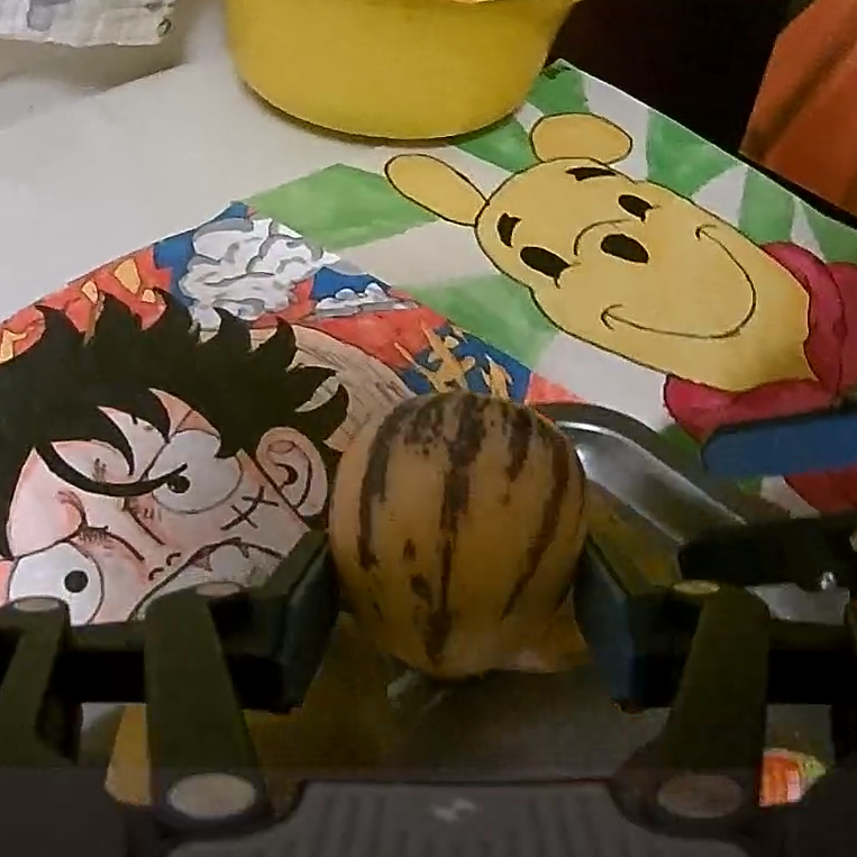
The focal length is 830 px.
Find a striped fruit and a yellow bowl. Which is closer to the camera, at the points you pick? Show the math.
Striped fruit: pixel (457, 513), depth ≈ 13.4 cm
Yellow bowl: pixel (345, 57), depth ≈ 36.2 cm
Compare the depths: 13.4 < 36.2
Answer: striped fruit
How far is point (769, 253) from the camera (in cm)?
41.0
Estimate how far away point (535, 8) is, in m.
0.353
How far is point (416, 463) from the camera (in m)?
0.140
